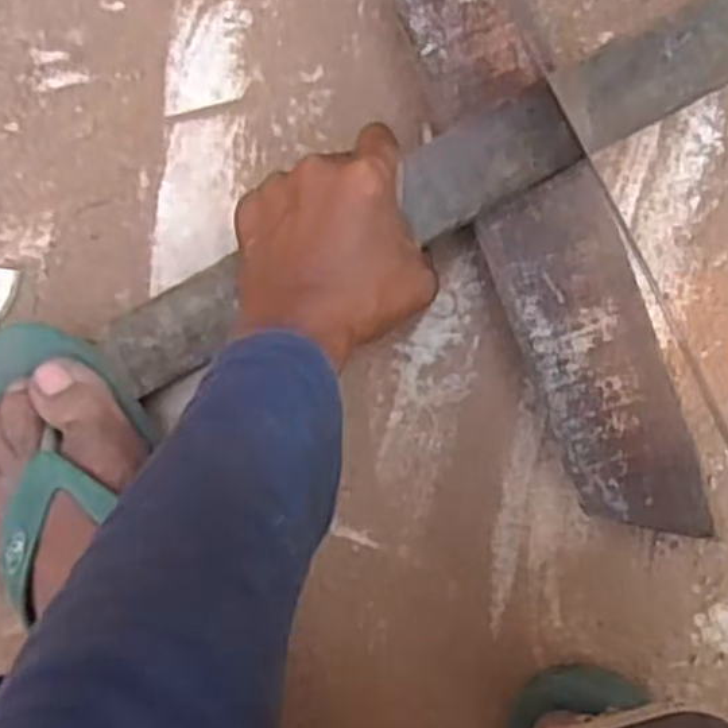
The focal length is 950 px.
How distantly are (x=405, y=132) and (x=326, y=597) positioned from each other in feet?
0.868

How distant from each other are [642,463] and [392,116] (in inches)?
9.24

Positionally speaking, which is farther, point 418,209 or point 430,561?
point 430,561

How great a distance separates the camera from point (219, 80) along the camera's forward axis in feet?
1.798

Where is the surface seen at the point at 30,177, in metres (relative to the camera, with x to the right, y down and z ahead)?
(-0.180, -0.105, 0.567)

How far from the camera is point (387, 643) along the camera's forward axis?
547 mm

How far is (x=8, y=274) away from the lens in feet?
1.858

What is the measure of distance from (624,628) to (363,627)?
0.148 m

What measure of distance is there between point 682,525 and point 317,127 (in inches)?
11.61

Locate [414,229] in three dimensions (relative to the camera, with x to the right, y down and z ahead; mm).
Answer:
(26, -65, 461)

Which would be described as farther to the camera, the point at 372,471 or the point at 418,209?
the point at 372,471

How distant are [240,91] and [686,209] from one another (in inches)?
10.17

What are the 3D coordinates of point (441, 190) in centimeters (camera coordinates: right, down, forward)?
(3.9, -8.4, 45.6)

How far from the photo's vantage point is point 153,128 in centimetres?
55.6

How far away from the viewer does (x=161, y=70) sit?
21.79 inches

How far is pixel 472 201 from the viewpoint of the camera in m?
0.453

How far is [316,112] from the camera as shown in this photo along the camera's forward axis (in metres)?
0.541

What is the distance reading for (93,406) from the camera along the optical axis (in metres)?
0.493

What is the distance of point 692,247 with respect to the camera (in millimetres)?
509

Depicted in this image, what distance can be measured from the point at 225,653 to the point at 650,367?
26.1cm
